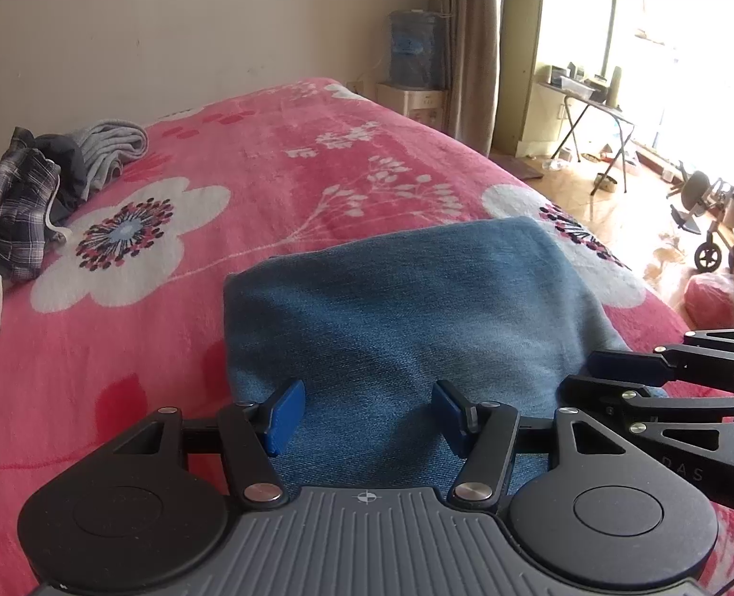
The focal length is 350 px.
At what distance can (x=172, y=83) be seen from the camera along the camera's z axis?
114.3 centimetres

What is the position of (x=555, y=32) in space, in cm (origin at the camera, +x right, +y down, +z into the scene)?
(93.4, -133.7, 122.3)

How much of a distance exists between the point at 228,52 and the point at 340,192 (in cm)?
135.2

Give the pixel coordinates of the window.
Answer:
(652, 36)

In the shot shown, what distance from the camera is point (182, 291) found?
0.258 metres

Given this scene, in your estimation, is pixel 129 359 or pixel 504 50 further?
pixel 504 50

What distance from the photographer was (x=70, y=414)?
0.172 meters

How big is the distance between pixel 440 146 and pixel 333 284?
34.4 cm

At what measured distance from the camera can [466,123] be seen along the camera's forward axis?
147.4 centimetres

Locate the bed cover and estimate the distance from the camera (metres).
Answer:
[319, 150], 0.433 metres

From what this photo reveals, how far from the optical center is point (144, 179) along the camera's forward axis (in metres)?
0.422

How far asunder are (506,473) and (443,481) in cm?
6.9

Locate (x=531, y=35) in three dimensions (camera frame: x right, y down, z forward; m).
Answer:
(0.783, -1.268, 1.235)

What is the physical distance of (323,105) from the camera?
0.614 metres

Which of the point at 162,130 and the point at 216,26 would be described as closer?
the point at 162,130

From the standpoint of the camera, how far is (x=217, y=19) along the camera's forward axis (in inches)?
41.06

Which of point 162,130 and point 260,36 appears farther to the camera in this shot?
point 260,36

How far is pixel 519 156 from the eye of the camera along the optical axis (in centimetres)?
170.0

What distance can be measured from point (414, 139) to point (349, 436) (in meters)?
0.433
